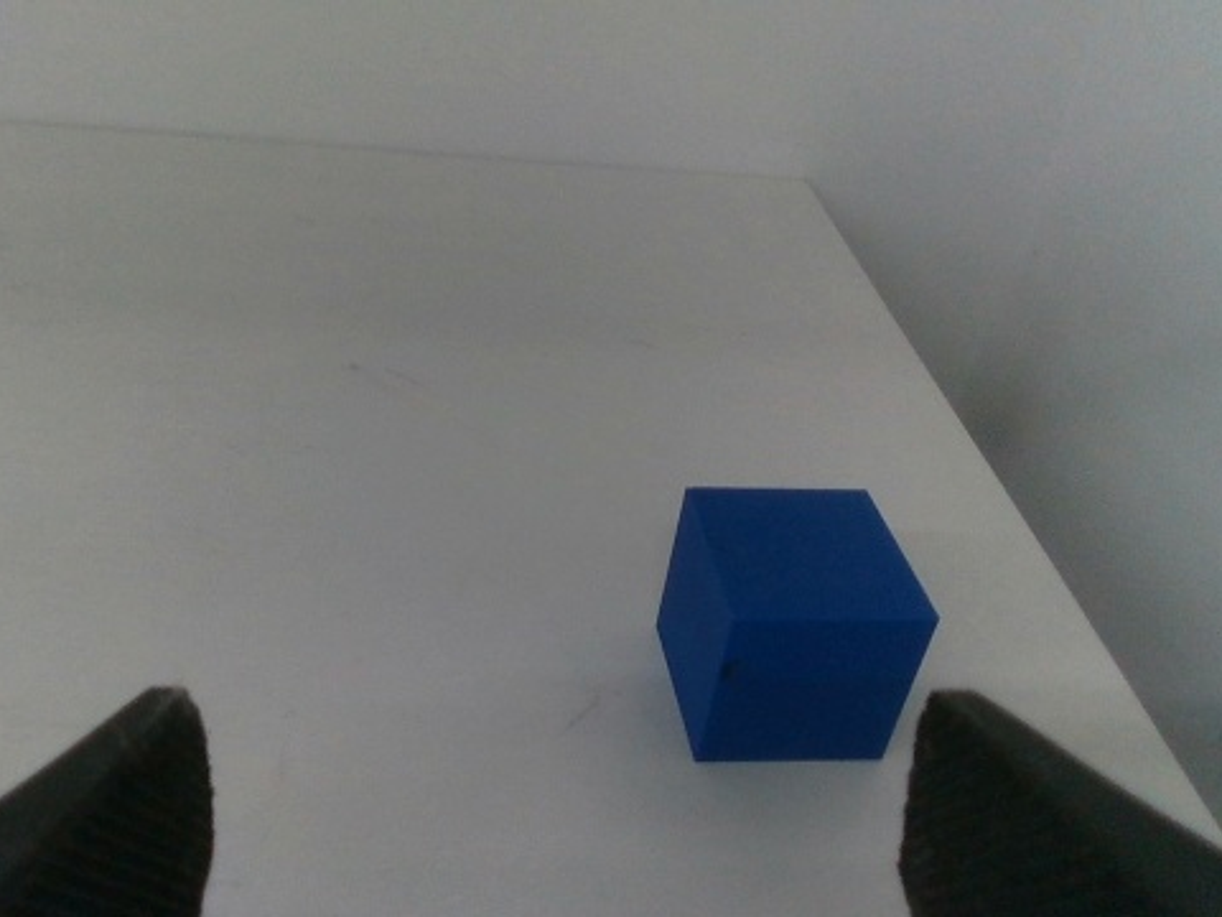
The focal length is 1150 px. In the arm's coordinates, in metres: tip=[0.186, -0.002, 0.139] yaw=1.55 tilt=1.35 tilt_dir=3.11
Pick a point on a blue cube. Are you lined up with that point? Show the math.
Blue cube: at (790, 625)
Going straight down, the gripper lands: below the image
Offset right in the image ≈ 0.067 m
Offset up in the image ≈ 0.124 m
Image right, in the arm's axes = (cos(yaw), sin(yaw)) = (cos(1.55), sin(1.55)) = (0.021, 1.000)
Image up, in the arm's axes = (-sin(yaw), cos(yaw)) = (-1.000, 0.021)
Move = offset right × image right + offset up × image up = 0.067 × (0.021, 1.000) + 0.124 × (-1.000, 0.021) = (-0.123, 0.070) m
Target = tip + move = (0.186, -0.002) + (-0.123, 0.070) = (0.063, 0.068) m
Length of the move = √((-0.123)² + 0.070²) = 0.142 m
Lined up (within 0.02 m)? 0.142 ≥ 0.02, so no
